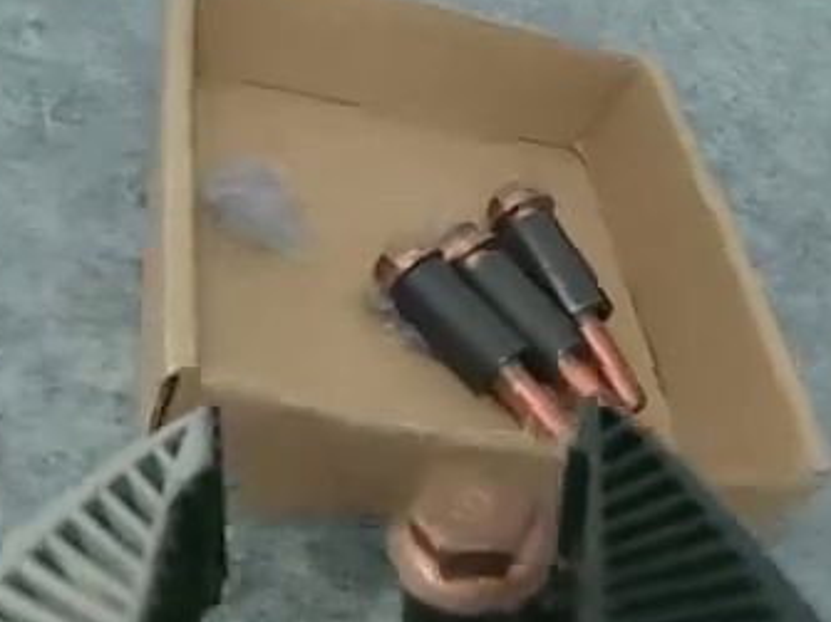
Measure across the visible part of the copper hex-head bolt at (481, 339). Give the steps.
True span ≈ 1.9 cm
Opposite edges: (451, 369), (503, 319)
Span in the image = sqrt((503 - 451)^2 + (369 - 319)^2) = 72 px
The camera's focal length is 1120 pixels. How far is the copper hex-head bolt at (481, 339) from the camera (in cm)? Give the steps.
Distance = focal length * true span / span in the image = 1120 * 1.9 / 72 = 29.6 cm
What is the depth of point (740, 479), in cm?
28.0
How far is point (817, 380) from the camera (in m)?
0.38
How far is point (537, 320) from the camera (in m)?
0.30
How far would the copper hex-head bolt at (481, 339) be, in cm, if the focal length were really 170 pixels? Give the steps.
Distance = focal length * true span / span in the image = 170 * 1.9 / 72 = 4.5 cm
